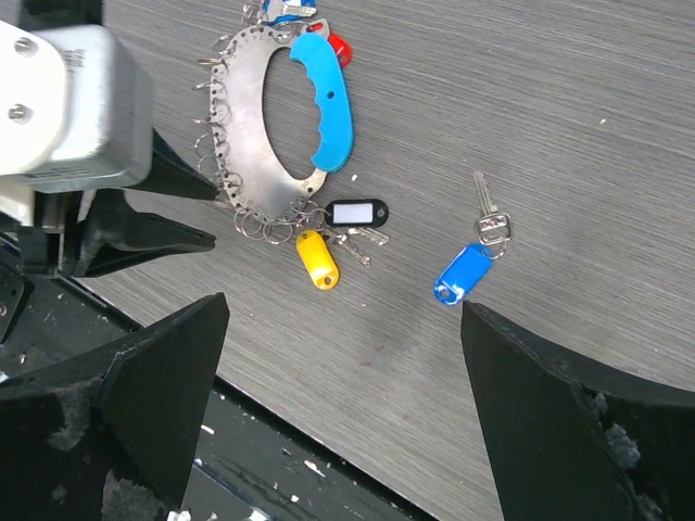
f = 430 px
- What is the Euclidean distance between the surface at (129, 142) and the red tag at pixel (340, 49)? Measure in cm. Answer in a sentence.
- The Euclidean distance from the surface at (129, 142) to the red tag at pixel (340, 49) measures 25.4 cm.
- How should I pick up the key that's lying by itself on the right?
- Grip it gently by its plastic tag and lift it straight up off the table.
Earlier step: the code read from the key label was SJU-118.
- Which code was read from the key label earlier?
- The code read from the key label was SJU-118.
- If you measured from the camera, would the red tag at pixel (340, 49) or the surface at (129, 142) be closer? Answer in a sentence.
- For the red tag at pixel (340, 49) versus the surface at (129, 142), closer to the camera is the surface at (129, 142).
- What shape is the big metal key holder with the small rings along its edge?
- It is a rounded loop with a long opening in the middle, a bit like a letter D.
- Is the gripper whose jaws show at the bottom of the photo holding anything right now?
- No, nothing between its jaws
- depth of the surface at (346, 477)
Measure in cm. Answer in a sentence.
- The distance from the camera to the surface at (346, 477) is 30.6 cm.
